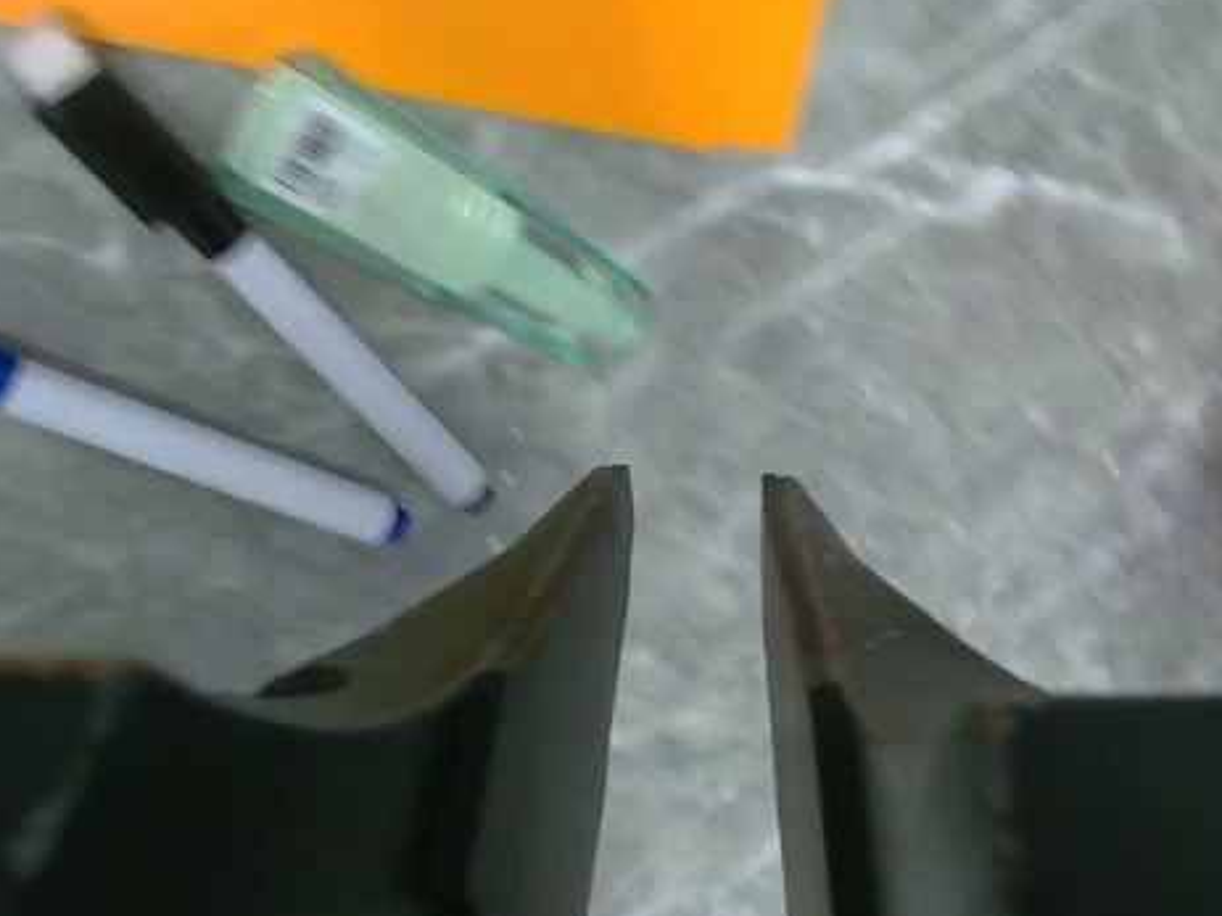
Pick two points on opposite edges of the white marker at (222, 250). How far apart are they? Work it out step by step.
Actual size ≈ 11.0 cm
Edges: (18, 36), (472, 511)
Size in the image = sqrt((472 - 18)^2 + (511 - 36)^2) = 657 px
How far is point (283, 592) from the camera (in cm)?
20.1
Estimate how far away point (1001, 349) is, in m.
0.29
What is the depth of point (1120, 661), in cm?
38.6
